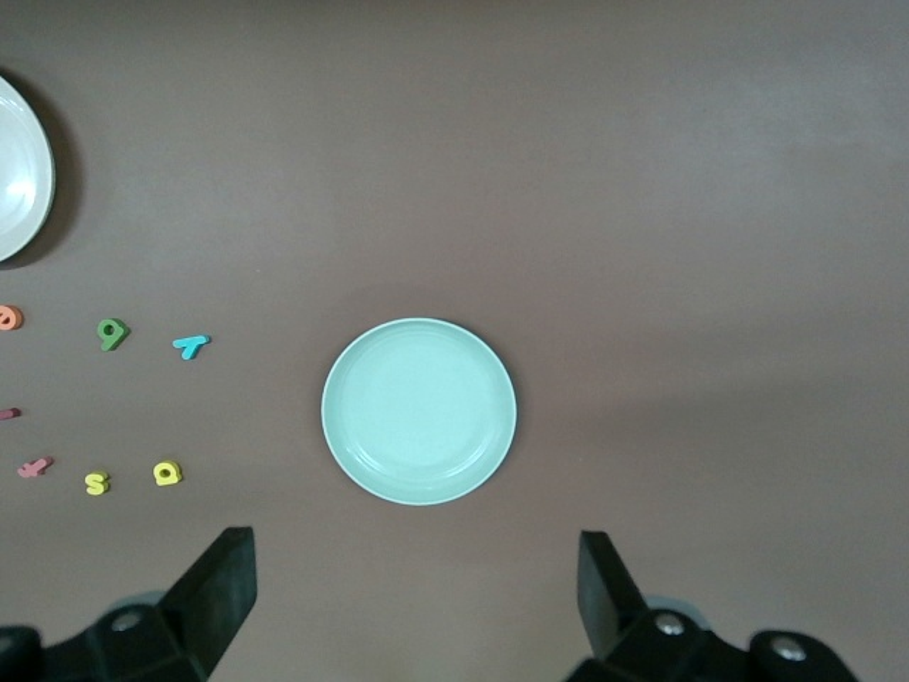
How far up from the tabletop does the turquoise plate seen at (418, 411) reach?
Its top is 1.9 cm up.

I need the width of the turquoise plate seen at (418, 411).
Probably around 19.8 cm.

